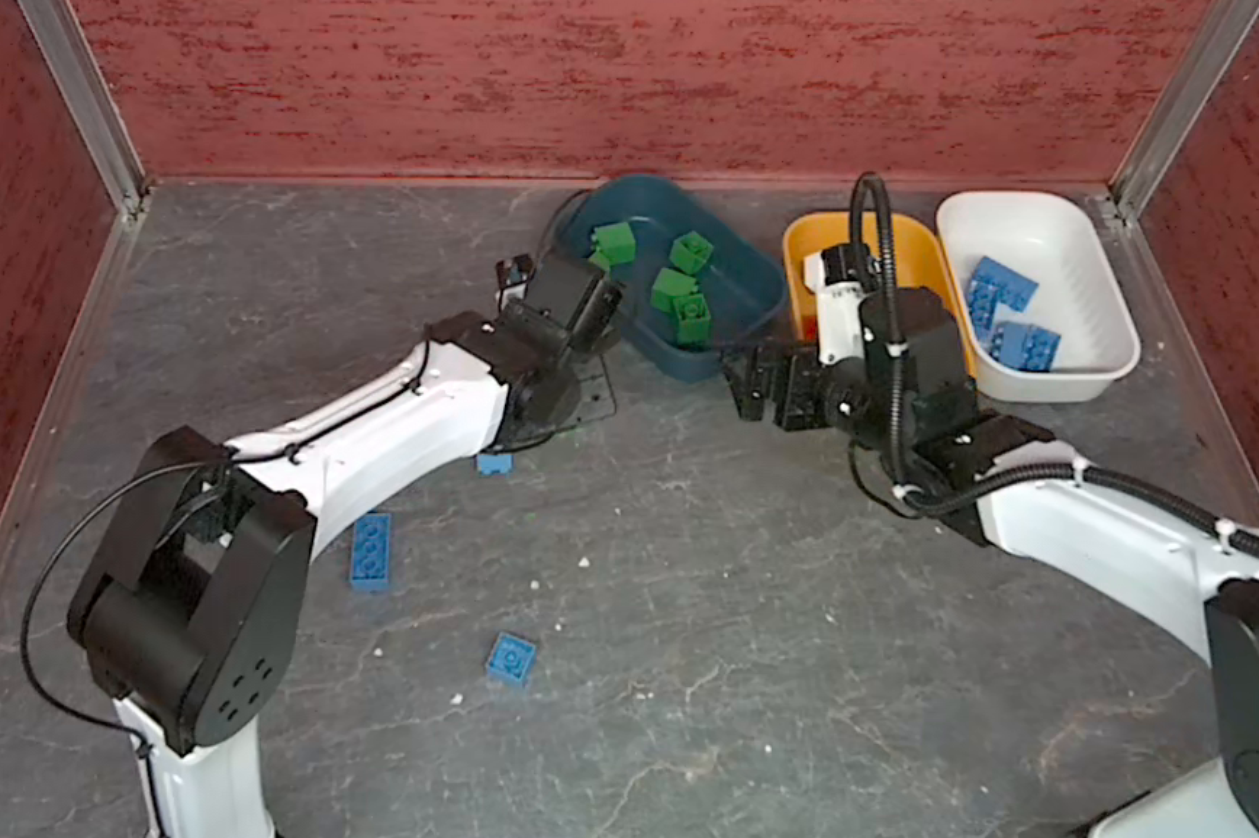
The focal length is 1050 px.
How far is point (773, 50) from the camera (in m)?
1.12
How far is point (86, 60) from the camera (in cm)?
113.4
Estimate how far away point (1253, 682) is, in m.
0.46
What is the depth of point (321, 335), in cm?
111.0
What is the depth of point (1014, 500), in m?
0.62
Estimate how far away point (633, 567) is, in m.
0.94
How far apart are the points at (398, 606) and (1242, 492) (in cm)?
82.5
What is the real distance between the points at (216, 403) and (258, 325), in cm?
9.9
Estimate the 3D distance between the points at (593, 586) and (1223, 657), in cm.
54.3
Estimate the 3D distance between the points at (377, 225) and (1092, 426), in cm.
79.1
